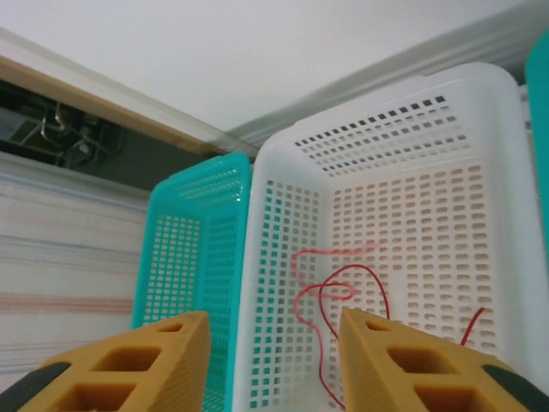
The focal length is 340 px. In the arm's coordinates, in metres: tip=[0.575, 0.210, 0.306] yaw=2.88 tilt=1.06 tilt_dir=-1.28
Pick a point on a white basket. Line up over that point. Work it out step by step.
White basket: at (416, 169)
Where the gripper would land: (503, 333)
Gap right in the picture: about -0.047 m
Gap up in the picture: about 0.168 m
Picture right, in the arm's axes = (cos(yaw), sin(yaw)) = (cos(2.88), sin(2.88)) = (-0.966, 0.259)
Picture up, in the arm's axes = (-sin(yaw), cos(yaw)) = (-0.259, -0.966)
Move = gap right * picture right + gap up * picture up = -0.047 * (-0.966, 0.259) + 0.168 * (-0.259, -0.966) = (0.002, -0.174) m
New position = tip + move = (0.575, 0.210) + (0.002, -0.174) = (0.577, 0.036) m
Distance to move = sqrt(0.002^2 + (-0.174)^2) = 0.174 m
Lined up to begin with (within 0.02 m)? 0.174 >= 0.02, so no
